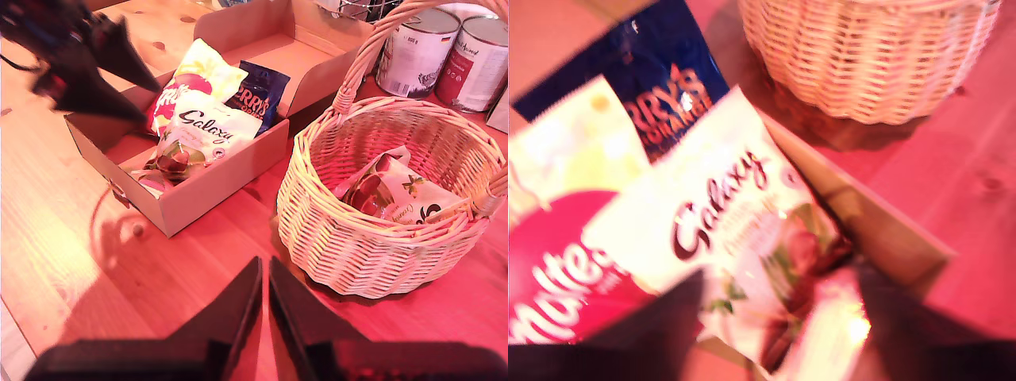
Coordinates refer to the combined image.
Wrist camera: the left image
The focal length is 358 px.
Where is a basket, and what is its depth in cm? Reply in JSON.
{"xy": [349, 247], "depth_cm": 29.4}
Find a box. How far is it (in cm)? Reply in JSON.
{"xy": [199, 199], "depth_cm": 39.5}
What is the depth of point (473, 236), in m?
0.287
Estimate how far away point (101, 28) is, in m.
0.367
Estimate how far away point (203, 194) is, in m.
0.395
